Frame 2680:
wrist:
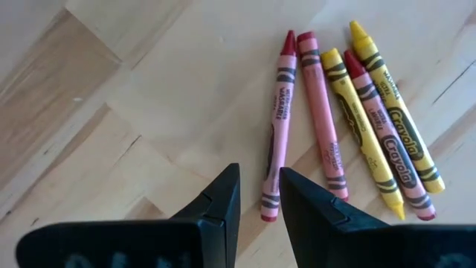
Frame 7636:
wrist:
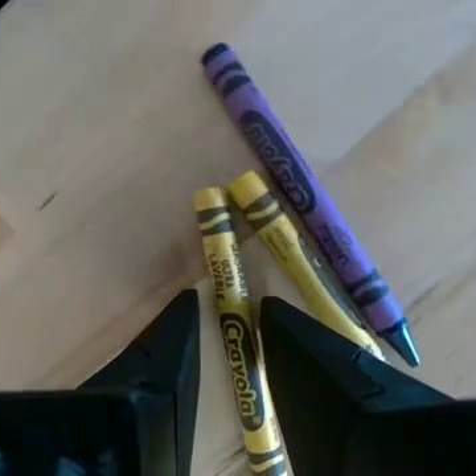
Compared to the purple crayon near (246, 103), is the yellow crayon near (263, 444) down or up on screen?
down
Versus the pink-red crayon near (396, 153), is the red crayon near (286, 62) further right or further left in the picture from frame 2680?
left
